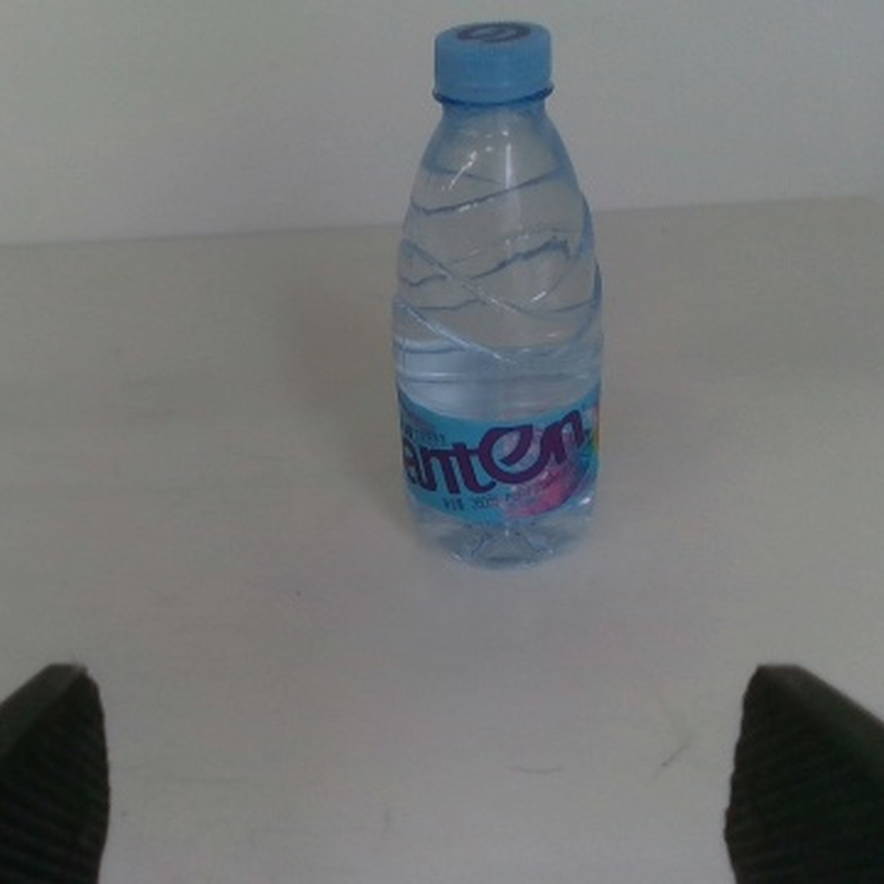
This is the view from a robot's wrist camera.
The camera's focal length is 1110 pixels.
Q1. Teleop question: on the wrist feed, do I drive up or down to aim at the blue cap at (492, 52)?
A1. up

Q2. Would you say the bottle at (497, 305) is less than 28 centimeters from the gripper's fingertips? Return a boolean.
A2. true

Q3. At what distance from the camera does the blue cap at (492, 52) appear?
A3. 28.2 centimeters

Q4. Which way must you shift to be aligned with the blue cap at (492, 52): left or right?
A4. right

